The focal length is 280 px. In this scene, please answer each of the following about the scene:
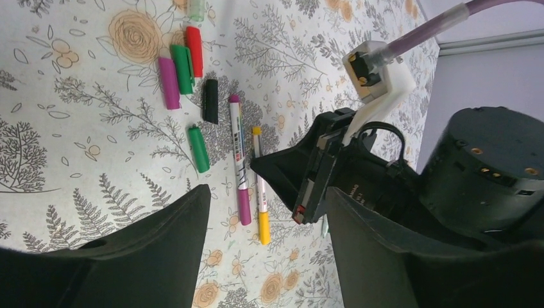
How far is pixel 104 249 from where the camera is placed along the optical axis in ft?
0.215

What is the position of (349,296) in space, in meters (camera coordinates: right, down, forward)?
(0.029, 0.054, 0.106)

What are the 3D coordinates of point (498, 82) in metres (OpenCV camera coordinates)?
(0.574, -0.190, 0.697)

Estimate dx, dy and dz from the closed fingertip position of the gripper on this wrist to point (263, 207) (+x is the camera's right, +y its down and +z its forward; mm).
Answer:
(-9, 41, 177)

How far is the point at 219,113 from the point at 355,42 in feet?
0.940

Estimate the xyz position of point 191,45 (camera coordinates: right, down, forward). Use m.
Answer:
(-0.071, -0.096, 0.237)

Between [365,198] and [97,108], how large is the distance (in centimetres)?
20.9

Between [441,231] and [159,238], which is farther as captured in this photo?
[441,231]

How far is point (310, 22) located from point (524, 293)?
14.69 inches

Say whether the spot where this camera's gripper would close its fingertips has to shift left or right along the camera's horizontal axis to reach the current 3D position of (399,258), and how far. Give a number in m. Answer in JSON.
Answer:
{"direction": "right", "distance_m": 0.032}

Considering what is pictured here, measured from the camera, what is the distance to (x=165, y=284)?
0.284 ft

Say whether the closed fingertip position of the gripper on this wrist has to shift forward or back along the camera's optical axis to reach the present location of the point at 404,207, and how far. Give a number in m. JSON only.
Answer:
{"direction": "forward", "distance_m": 0.044}

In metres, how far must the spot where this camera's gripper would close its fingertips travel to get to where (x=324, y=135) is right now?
0.082

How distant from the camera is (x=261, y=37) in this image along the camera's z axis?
30.1cm

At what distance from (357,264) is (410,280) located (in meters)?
0.038

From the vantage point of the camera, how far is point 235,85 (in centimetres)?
28.5

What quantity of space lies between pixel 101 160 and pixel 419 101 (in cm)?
70.4

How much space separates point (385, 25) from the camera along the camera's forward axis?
1.671ft

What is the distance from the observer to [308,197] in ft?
0.765

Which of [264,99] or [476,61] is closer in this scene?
[264,99]

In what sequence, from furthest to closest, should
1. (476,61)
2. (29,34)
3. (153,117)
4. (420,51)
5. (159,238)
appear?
(476,61) → (420,51) → (153,117) → (29,34) → (159,238)

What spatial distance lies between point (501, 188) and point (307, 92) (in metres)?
0.266

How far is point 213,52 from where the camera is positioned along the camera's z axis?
0.262 meters

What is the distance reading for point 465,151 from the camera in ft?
0.446

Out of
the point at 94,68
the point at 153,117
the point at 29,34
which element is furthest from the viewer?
the point at 153,117

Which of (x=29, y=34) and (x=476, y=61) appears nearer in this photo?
(x=29, y=34)

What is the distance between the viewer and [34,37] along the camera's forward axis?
0.562ft
